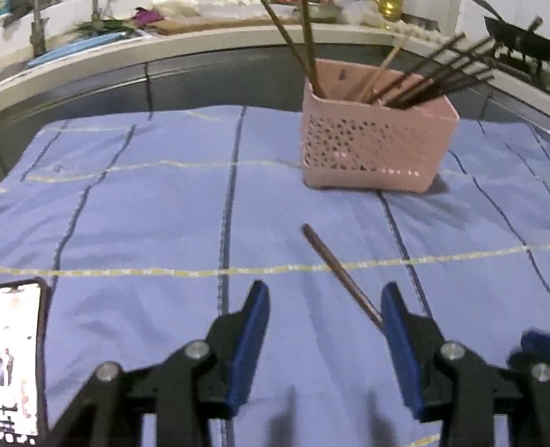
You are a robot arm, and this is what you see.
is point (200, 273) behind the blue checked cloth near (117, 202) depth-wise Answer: No
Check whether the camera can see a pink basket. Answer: Yes
